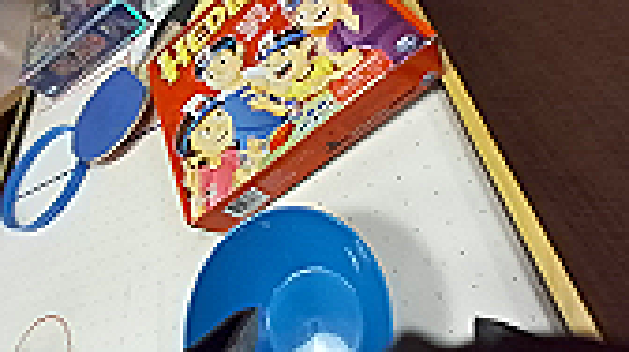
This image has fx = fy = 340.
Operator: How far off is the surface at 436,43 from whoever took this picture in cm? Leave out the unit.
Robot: 26.3
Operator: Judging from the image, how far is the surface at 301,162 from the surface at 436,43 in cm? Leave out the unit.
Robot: 14.9
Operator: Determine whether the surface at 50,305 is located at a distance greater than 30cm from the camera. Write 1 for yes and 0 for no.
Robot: 1
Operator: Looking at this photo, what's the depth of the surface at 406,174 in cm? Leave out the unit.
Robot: 29.3
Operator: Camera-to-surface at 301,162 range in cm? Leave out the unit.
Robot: 31.3
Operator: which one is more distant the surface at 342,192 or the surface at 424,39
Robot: surface at 342,192
